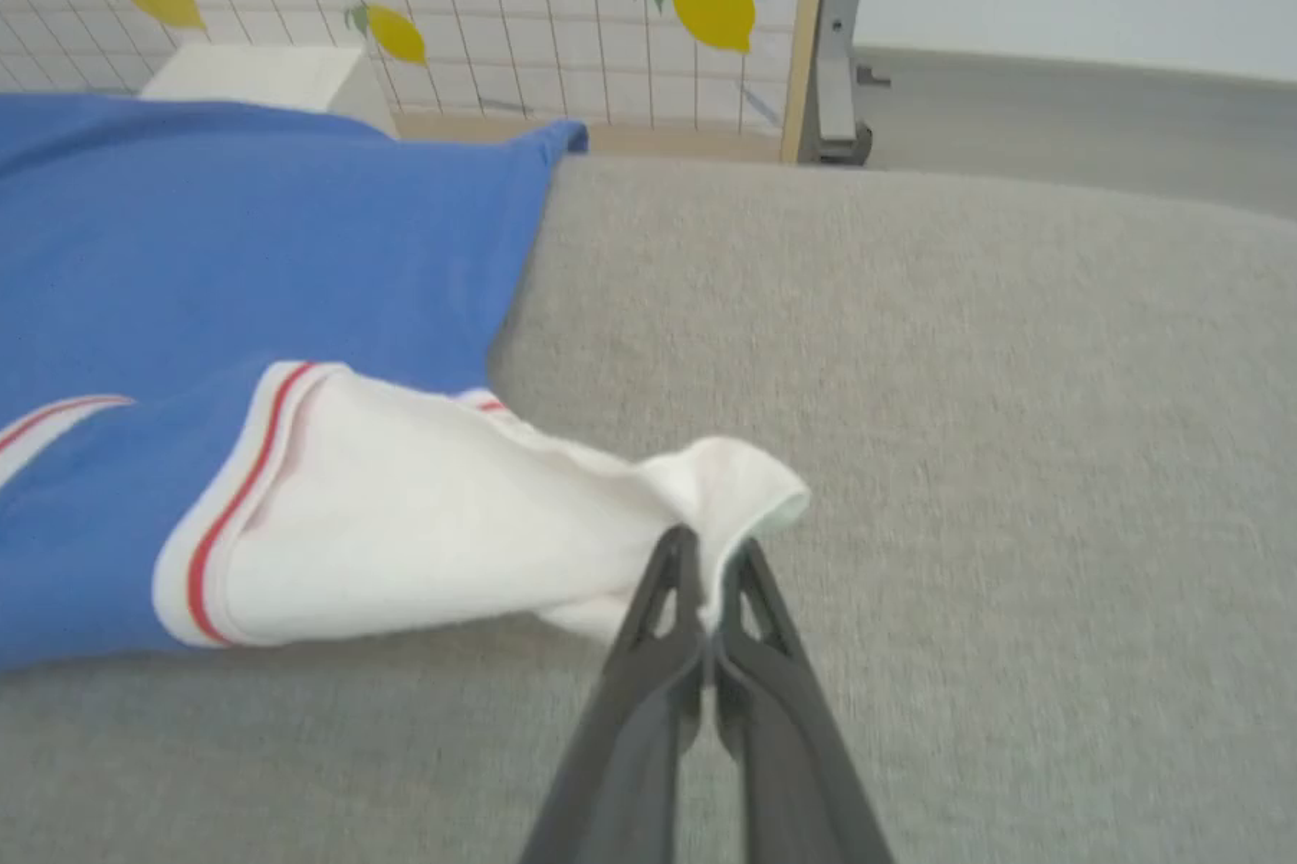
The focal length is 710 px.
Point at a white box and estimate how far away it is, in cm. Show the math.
Position in the image: (253, 72)
Edge pixels: (169, 59), (381, 90)
Size in pixels = sqrt((381 - 169)^2 + (90 - 59)^2) = 214 px
Real size ≈ 23.6 cm
Depth = focal length * real size / size in pixels = 710 * 23.6 / 214 = 78.3 cm
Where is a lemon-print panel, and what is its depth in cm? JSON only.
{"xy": [482, 23], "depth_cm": 72.0}
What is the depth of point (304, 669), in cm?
18.7
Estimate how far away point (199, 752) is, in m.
0.177
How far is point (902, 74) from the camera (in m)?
0.909
